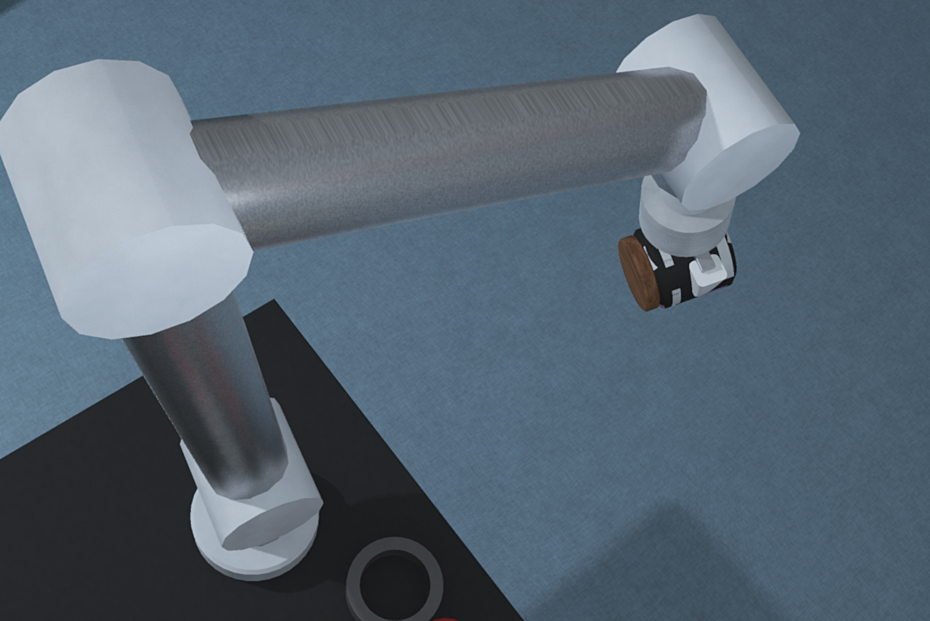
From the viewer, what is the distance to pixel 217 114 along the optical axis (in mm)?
2202

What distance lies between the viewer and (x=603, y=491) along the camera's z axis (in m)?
1.94

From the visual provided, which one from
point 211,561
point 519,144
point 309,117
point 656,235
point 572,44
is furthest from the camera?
point 572,44

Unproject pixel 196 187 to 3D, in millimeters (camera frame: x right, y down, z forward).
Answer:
(-138, -63, 553)

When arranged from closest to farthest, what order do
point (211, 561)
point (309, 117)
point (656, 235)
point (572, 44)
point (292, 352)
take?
point (309, 117) → point (656, 235) → point (211, 561) → point (292, 352) → point (572, 44)

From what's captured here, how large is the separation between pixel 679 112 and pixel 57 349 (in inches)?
57.21

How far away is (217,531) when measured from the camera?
1.01 meters

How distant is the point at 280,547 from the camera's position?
1142mm

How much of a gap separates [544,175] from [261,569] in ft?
1.99

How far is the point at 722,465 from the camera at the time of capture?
6.532ft

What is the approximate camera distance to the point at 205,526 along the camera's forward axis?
1.14 meters

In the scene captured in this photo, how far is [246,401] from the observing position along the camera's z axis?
2.659ft

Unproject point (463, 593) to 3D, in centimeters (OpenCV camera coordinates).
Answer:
(-0.2, 31.0, 118.2)

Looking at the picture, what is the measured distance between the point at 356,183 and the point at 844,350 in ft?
5.68

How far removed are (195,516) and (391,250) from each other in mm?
1031

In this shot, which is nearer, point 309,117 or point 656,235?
point 309,117

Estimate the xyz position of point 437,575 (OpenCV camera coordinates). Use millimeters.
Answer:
(-29, 286, 1163)

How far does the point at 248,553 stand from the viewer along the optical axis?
1.14m

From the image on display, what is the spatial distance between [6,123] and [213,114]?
167.9 cm

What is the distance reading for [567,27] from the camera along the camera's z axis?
8.036 feet

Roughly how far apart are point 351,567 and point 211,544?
5.87 inches

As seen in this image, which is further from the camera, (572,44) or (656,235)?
(572,44)
